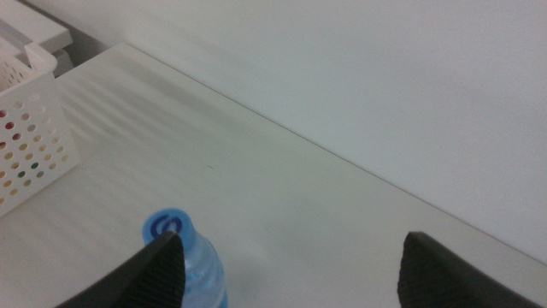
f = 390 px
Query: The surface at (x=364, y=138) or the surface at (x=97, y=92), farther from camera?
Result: The surface at (x=97, y=92)
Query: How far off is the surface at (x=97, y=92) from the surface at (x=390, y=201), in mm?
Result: Approx. 442 mm
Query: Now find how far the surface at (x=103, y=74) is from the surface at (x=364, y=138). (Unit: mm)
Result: Approx. 410 mm
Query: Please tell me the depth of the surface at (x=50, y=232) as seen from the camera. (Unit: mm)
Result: Approx. 425 mm
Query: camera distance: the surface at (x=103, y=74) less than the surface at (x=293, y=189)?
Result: No
